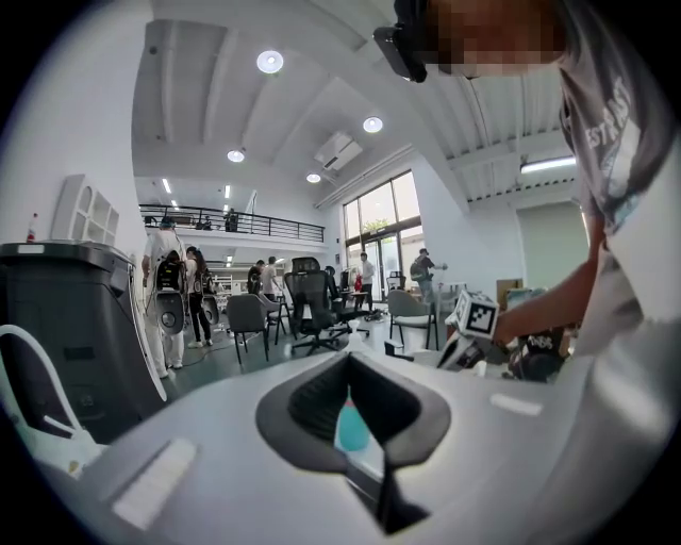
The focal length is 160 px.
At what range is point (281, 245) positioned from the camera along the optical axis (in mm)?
5948

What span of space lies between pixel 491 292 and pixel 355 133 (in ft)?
19.535

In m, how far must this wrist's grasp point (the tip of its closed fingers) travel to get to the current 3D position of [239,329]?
1.910

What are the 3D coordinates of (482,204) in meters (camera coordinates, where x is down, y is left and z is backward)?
(-1.650, -3.333, -3.015)

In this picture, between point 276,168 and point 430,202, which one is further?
point 276,168

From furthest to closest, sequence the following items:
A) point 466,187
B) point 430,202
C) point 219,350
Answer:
point 430,202 > point 466,187 > point 219,350

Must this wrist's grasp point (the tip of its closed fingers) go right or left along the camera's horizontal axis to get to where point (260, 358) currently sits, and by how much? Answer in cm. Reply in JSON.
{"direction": "left", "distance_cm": 107.2}

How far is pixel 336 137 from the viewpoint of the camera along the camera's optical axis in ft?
13.096

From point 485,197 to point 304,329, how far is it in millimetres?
4671

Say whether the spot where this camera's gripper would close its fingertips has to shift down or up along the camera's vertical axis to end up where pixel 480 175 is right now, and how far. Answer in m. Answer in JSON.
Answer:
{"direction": "up", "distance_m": 1.844}

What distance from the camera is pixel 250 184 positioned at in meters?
5.351

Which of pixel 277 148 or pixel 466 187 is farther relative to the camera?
pixel 277 148

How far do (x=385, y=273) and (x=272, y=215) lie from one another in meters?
5.001

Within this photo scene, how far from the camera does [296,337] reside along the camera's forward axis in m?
2.419

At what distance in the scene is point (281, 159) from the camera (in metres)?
5.317

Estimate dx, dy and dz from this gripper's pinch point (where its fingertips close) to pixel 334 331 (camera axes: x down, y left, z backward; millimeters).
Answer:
(929, 177, -2479)

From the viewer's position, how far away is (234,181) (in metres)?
4.965

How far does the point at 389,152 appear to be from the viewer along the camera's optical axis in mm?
4308

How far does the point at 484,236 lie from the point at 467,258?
2.184 feet

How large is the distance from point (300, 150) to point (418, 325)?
665.4cm

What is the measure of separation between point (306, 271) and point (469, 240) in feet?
12.887

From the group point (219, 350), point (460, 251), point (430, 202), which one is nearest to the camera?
point (219, 350)

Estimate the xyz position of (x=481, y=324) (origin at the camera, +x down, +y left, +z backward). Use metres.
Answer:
(0.095, -0.251, -0.236)

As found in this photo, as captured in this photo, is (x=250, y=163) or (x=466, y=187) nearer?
(x=466, y=187)

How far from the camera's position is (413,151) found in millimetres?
4135

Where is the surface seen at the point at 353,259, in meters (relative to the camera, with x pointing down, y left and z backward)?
(-0.562, -0.371, -6.550)

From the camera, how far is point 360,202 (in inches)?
246.79
